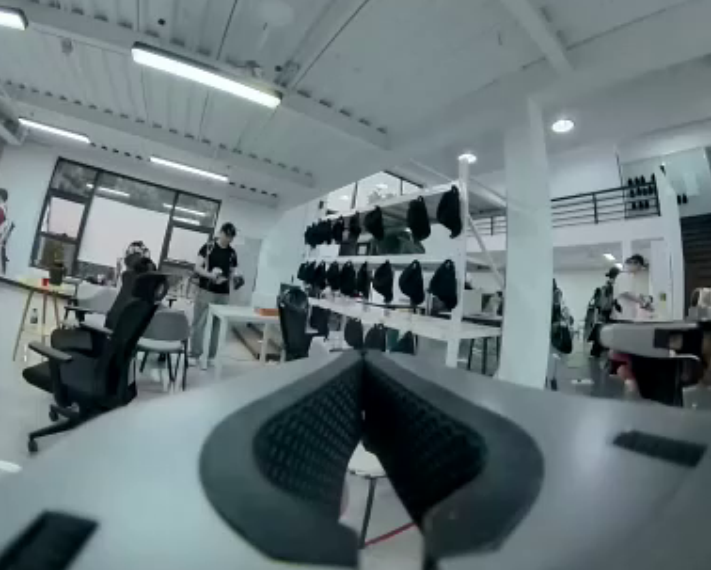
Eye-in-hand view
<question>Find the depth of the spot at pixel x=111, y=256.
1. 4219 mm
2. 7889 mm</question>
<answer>1.</answer>
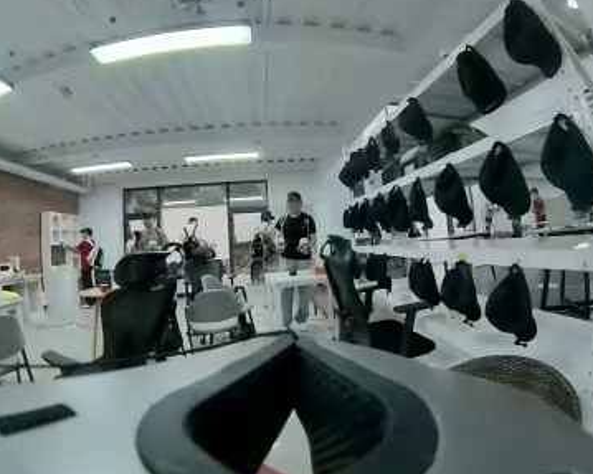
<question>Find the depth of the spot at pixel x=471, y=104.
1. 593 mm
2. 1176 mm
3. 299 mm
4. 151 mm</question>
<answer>2.</answer>
